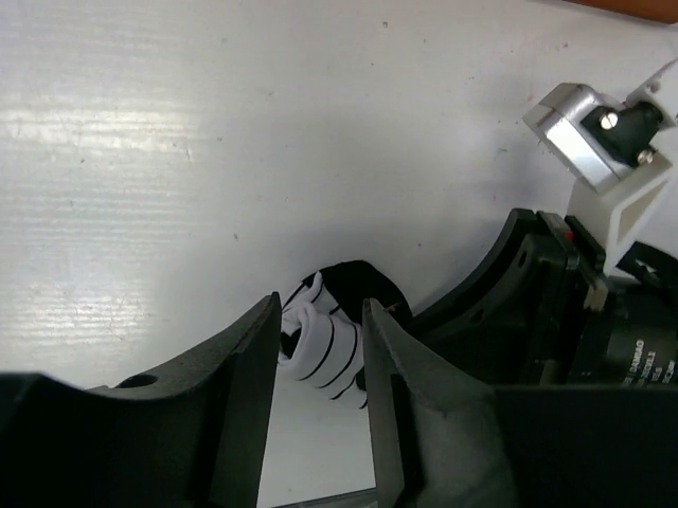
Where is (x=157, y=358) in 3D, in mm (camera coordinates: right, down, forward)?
(-96, 54, 219)

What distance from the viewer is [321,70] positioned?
22.2cm

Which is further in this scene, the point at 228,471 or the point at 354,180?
the point at 354,180

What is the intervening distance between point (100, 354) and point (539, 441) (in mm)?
229

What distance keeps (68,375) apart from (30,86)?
14.0cm

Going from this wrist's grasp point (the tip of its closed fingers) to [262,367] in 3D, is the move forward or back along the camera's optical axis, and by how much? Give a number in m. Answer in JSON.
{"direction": "back", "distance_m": 0.037}

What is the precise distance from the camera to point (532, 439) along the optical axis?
3.1cm

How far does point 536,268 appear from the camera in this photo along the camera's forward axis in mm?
169

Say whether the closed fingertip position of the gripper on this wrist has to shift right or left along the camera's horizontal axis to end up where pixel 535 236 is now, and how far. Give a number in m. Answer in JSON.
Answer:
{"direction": "right", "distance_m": 0.091}

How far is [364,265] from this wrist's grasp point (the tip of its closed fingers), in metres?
0.097

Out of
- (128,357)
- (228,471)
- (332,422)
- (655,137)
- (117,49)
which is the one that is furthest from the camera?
(332,422)

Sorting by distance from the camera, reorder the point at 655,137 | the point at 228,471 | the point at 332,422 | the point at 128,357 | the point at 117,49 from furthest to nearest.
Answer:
the point at 332,422, the point at 128,357, the point at 117,49, the point at 655,137, the point at 228,471

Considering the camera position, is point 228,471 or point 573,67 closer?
point 228,471

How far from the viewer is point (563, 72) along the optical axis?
0.264 metres

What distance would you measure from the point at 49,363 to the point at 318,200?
6.32 inches

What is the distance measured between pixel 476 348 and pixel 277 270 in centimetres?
11.1

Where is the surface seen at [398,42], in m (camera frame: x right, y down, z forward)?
(0.034, -0.120, 0.231)

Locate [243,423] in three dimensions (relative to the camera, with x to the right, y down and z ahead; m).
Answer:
(-0.021, 0.037, 0.092)

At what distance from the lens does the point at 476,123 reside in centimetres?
25.2

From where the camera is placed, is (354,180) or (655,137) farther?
(354,180)

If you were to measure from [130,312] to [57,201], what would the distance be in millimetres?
64

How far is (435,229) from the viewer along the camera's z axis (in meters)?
0.254

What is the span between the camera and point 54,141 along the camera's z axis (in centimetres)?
19.3

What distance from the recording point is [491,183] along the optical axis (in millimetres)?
260

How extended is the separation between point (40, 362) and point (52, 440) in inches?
8.29

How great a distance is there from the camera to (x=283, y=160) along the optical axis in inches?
8.76

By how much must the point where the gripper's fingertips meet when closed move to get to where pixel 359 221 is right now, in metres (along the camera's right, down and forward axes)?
(0.019, -0.038, 0.090)
